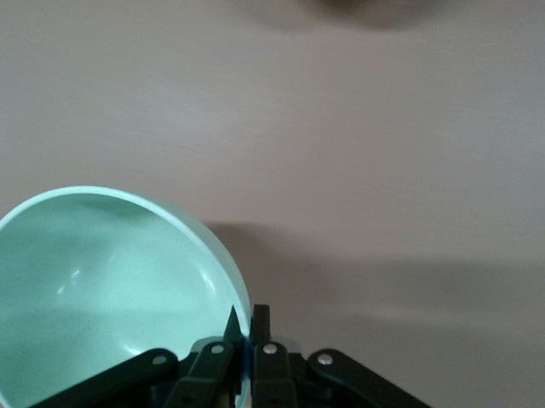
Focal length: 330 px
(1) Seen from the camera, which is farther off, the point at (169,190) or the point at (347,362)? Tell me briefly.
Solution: The point at (169,190) is further away.
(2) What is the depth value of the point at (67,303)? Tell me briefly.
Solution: Estimated at 17.4 centimeters.
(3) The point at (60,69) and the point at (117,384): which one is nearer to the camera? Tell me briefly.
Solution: The point at (117,384).
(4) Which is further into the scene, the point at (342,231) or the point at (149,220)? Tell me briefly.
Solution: The point at (342,231), it's more distant.
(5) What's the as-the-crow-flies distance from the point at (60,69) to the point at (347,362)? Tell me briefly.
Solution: I'd say 27.9 centimeters.
